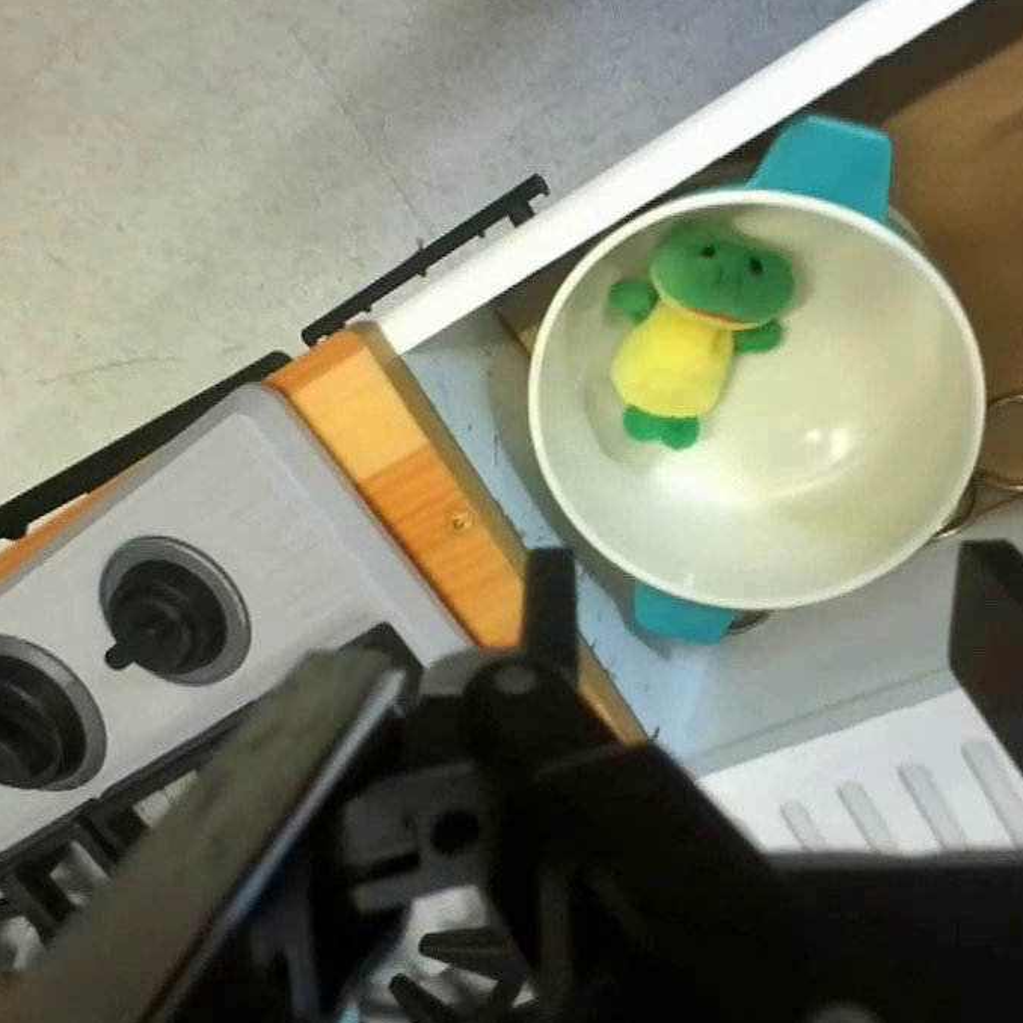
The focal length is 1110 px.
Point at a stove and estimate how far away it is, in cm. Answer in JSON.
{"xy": [227, 566], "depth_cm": 32.2}
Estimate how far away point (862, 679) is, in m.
0.321
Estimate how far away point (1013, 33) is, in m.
0.309
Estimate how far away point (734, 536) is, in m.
0.360
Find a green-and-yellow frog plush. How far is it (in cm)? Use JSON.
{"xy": [709, 305], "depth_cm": 33.5}
